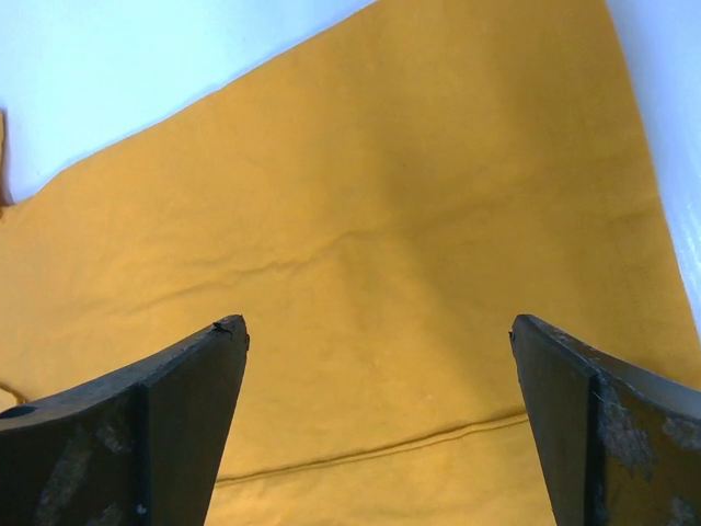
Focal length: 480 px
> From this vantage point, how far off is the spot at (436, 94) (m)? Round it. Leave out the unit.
0.23
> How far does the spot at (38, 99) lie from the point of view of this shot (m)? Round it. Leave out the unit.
0.34
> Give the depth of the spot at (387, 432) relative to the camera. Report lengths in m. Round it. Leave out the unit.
0.25
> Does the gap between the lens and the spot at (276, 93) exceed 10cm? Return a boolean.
True
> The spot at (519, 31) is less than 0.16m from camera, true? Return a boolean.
False
